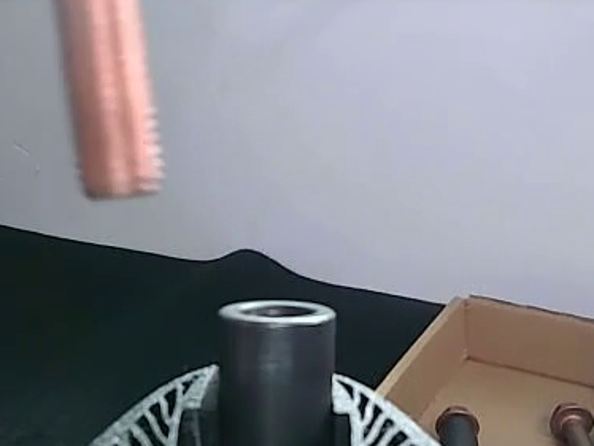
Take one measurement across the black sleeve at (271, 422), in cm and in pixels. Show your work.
True size ~ 2.2 cm
Edge pixels: (218, 422), (347, 422)
Size in pixels = 347 - 218 = 129 px
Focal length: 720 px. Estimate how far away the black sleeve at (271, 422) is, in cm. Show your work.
Depth = focal length * true size / size in pixels = 720 * 2.2 / 129 = 12.3 cm
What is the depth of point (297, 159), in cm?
51.3
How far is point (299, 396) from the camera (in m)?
0.12
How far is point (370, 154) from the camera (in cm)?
48.5
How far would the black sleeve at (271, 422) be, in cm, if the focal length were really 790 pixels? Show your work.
Depth = focal length * true size / size in pixels = 790 * 2.2 / 129 = 13.5 cm
